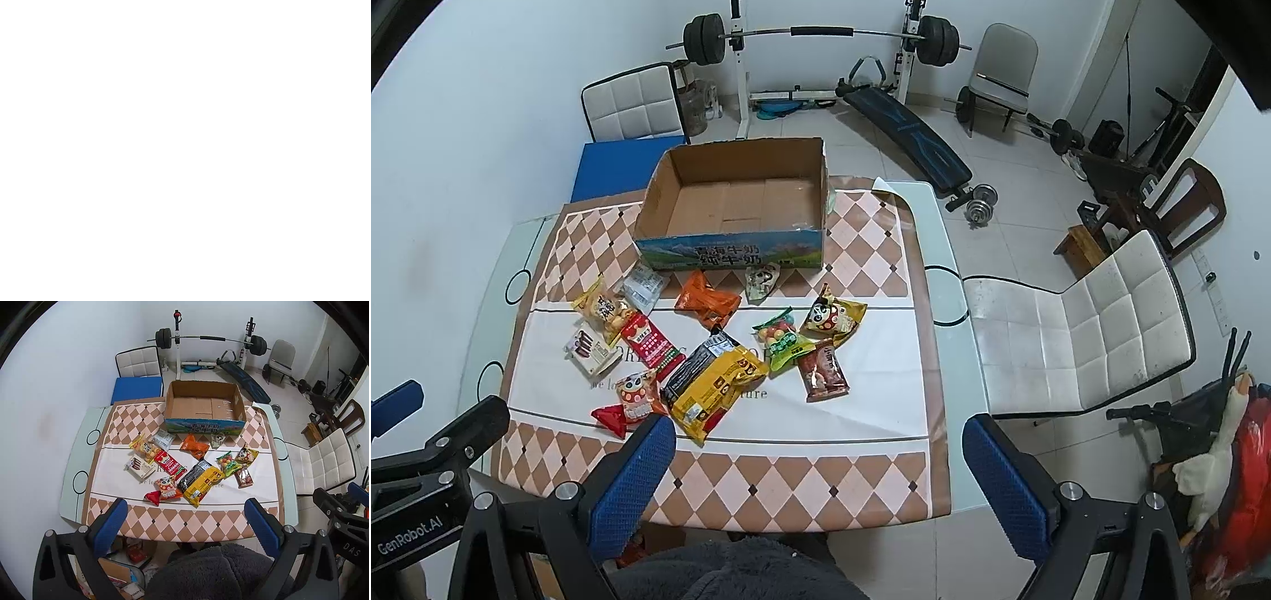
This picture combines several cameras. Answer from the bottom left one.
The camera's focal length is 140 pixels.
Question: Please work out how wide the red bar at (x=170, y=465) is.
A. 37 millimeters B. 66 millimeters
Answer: B

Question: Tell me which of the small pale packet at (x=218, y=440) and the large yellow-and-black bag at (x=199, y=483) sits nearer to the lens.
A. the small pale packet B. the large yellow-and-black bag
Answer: B

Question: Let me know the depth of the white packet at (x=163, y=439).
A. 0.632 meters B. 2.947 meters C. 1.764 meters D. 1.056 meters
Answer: A

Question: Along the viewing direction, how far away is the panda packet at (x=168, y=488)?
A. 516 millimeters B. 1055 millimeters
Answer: A

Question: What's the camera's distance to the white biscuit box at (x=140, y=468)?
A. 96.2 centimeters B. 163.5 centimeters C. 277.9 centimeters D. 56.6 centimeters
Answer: D

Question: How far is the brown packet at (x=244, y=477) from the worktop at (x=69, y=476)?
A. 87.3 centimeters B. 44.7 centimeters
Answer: A

